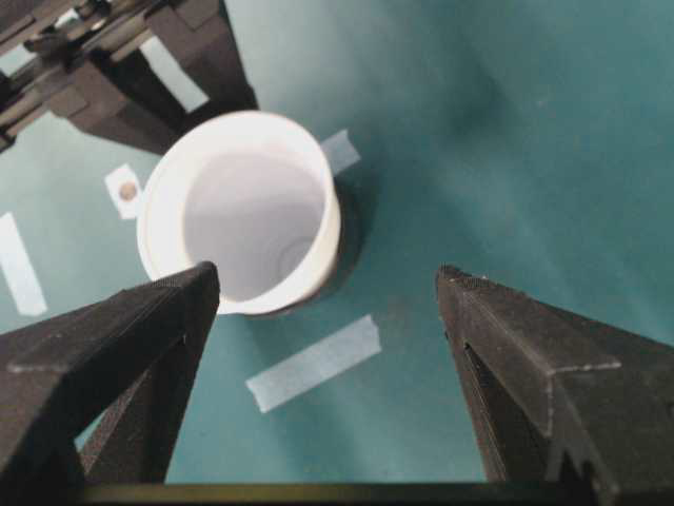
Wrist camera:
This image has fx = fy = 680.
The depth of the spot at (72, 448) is 9.0 centimeters.
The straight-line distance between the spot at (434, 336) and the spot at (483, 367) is 19.7 centimeters.
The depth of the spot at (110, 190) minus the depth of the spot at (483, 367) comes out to 24.8 centimeters.
